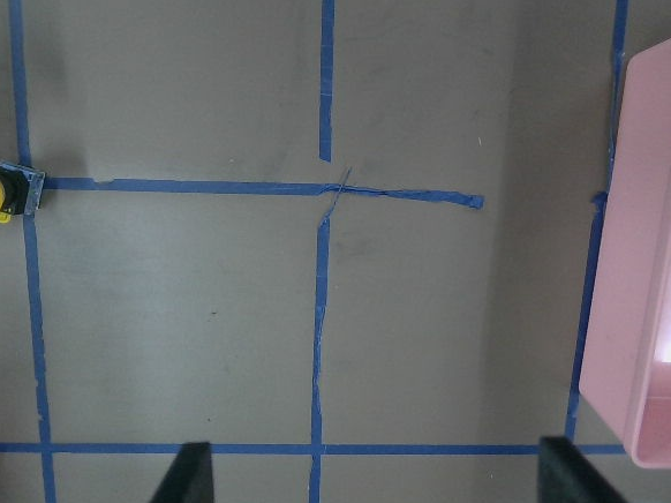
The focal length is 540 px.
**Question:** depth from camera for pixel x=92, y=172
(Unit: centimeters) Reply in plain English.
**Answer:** The distance between the camera and pixel x=92, y=172 comes out to 43.6 cm.

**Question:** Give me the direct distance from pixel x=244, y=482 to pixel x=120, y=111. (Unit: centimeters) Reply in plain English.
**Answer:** The segment joining pixel x=244, y=482 and pixel x=120, y=111 has a length of 34.4 cm.

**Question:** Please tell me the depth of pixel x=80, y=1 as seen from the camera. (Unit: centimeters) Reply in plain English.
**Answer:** Pixel x=80, y=1 lies at roughly 41.2 cm from the camera.

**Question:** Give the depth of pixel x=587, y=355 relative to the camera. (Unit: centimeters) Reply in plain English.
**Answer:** From where the picture was taken, pixel x=587, y=355 is about 47.3 cm away.

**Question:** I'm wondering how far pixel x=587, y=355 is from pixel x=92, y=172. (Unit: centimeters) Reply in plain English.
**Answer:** Pixel x=92, y=172 and pixel x=587, y=355 are 45.0 cm apart.

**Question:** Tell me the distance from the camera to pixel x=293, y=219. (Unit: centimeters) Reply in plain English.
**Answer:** The camera sees pixel x=293, y=219 at a depth of 45.1 cm.

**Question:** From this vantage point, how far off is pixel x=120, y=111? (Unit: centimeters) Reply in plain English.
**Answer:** The estimated depth of pixel x=120, y=111 from the camera is 42.8 cm.

